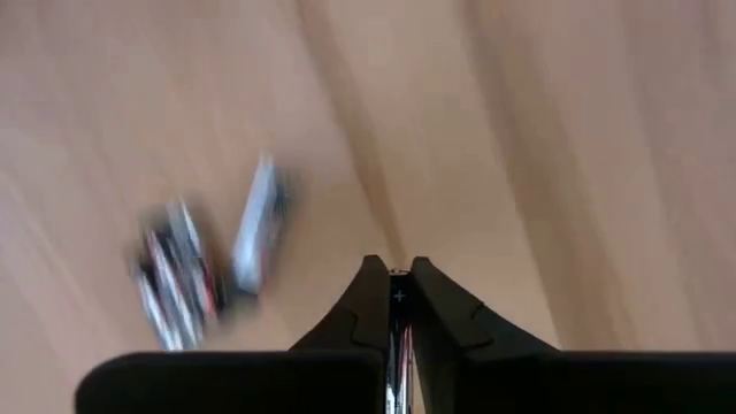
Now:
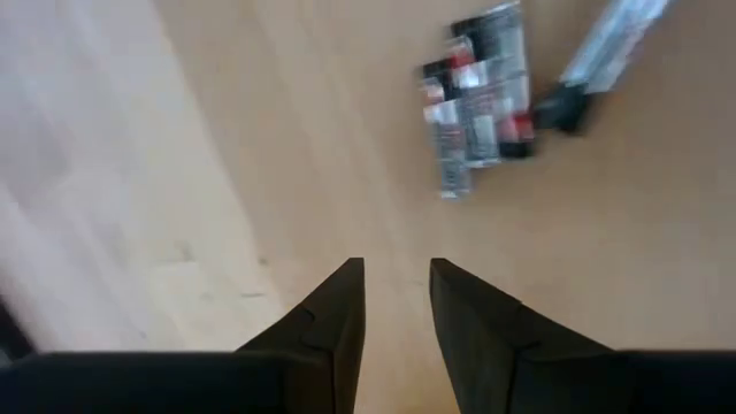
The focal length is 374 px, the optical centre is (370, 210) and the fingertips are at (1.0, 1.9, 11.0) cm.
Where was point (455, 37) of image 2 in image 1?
[150, 233]
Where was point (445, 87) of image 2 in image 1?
[152, 282]
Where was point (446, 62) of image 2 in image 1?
[149, 259]
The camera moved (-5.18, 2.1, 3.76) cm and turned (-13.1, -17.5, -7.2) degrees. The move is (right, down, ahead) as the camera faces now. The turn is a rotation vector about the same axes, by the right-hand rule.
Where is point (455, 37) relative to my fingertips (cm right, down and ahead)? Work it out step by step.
Same point in image 1: (150, 233)
Lens distortion: small
With the camera's turn undone = (150, 233) rotated by (13.1, 17.5, 7.2) degrees = (286, 130)
Shift in x = 286 - 455 = -169 px
Pixels from centre = 286 - 370 = -84 px
Depth = (focal length × move right - pixels from centre × move ahead) / shift = (374 × (-5.18) - (-84) × 3.76) / (-169) = (-1937.32 - (-315.84)) / (-169) = -1621.48 / (-169) = 9.6 cm
Right of the camera = (x - centre x) × depth / focal length = (455 - 370) × 9.6 / 374 = 2.2 cm
Down from the camera = (y - centre y) × depth / focal length = (37 - 210) × 9.6 / 374 = -4.4 cm
Offset = (right, down, depth) - fingertips = (2.2, -4.4, 9.6) - (1.0, 1.9, 11.0) = (1.2, -6.3, -1.4) cm
Is that point where the fingertips would close? no
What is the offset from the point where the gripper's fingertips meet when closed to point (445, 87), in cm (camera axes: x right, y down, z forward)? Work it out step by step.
Same point in image 1: (152, 282)
Lens distortion: small
With the camera's turn undone = (152, 282) rotated by (13.1, 17.5, 7.2) degrees = (286, 174)
Shift in x = 286 - 445 = -159 px
Pixels from centre = 286 - 370 = -84 px
Depth = (focal length × move right - pixels from centre × move ahead) / shift = (374 × (-5.18) - (-84) × 3.76) / (-159) = (-1937.32 - (-315.84)) / (-159) = -1621.48 / (-159) = 10.2 cm
Right of the camera = (x - centre x) × depth / focal length = (445 - 370) × 10.2 / 374 = 2.0 cm
Down from the camera = (y - centre y) × depth / focal length = (87 - 210) × 10.2 / 374 = -3.4 cm
Offset = (right, down, depth) - fingertips = (2.0, -3.4, 10.2) - (1.0, 1.9, 11.0) = (1.0, -5.3, -0.8) cm
Is that point where the fingertips would close? no
